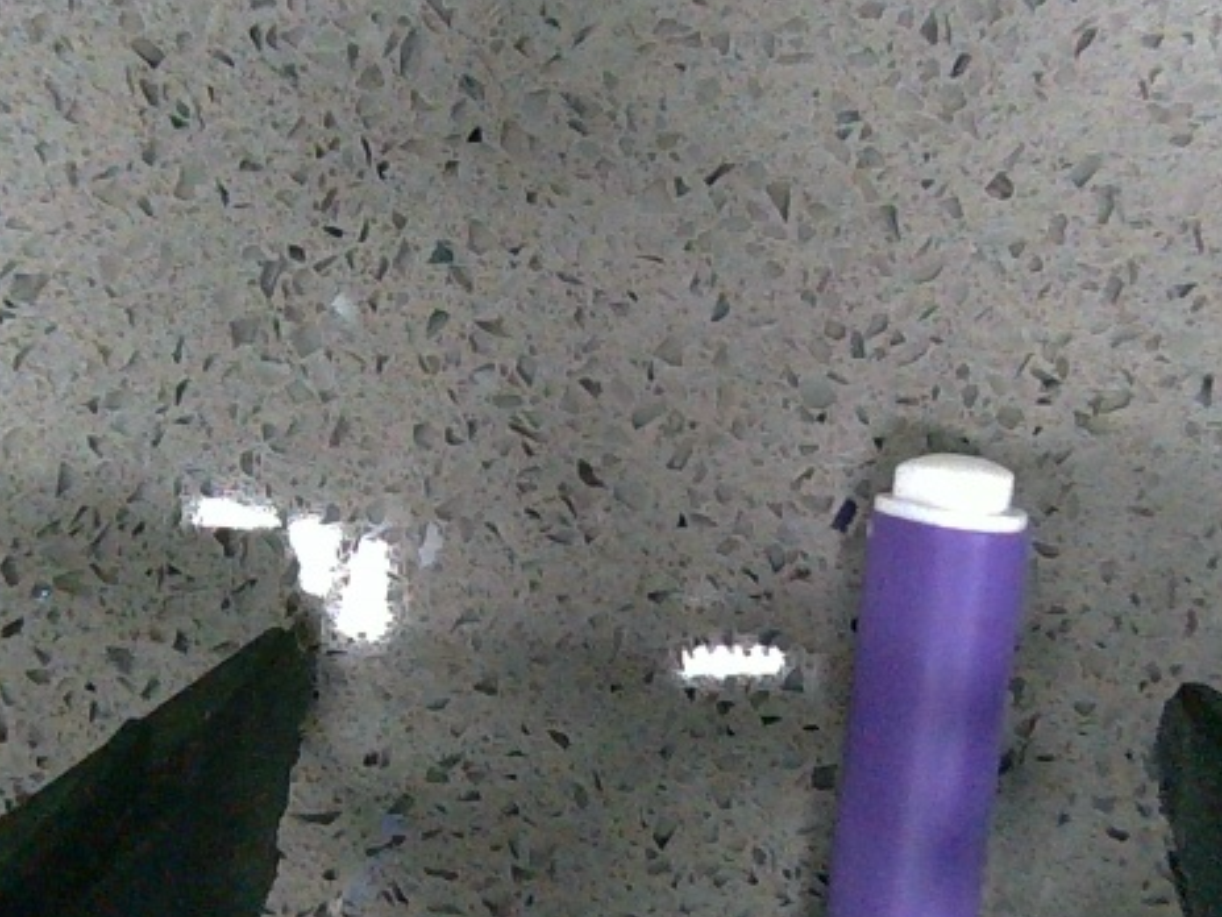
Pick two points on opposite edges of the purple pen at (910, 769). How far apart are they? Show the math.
Real size ≈ 1.4 cm
Edges: (845, 762), (994, 779)
Apparent size = √((994 - 845)² + (779 - 762)²) = 150 px
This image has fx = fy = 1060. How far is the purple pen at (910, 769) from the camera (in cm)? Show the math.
Distance = focal length × real size / apparent size = 1060 × 1.4 / 150 = 9.9 cm
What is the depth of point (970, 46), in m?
0.102
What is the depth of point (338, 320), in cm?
9.7
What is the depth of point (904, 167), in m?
0.102
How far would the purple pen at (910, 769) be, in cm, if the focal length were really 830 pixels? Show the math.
Distance = focal length × real size / apparent size = 830 × 1.4 / 150 = 7.7 cm
